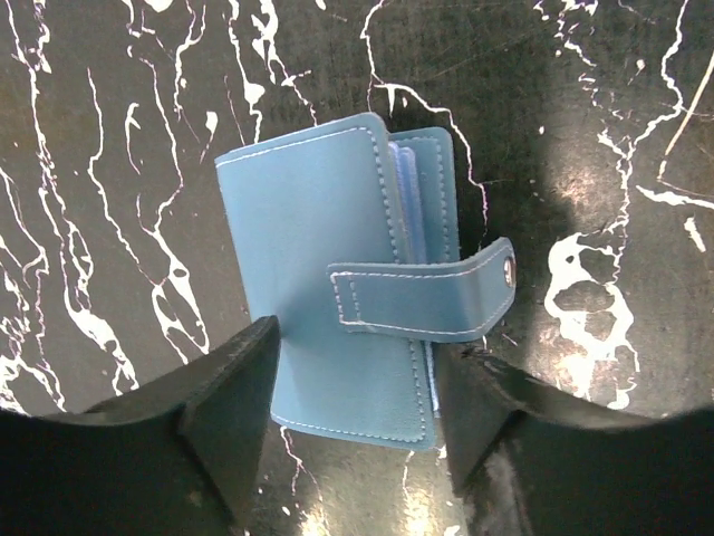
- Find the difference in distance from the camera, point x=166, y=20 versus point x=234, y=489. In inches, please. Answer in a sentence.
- Depth difference is 2.5 inches.
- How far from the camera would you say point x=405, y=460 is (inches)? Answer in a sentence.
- It's 7.0 inches away.
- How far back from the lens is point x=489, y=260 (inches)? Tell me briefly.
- 4.6 inches or so.
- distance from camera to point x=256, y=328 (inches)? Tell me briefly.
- About 5.1 inches from the camera.
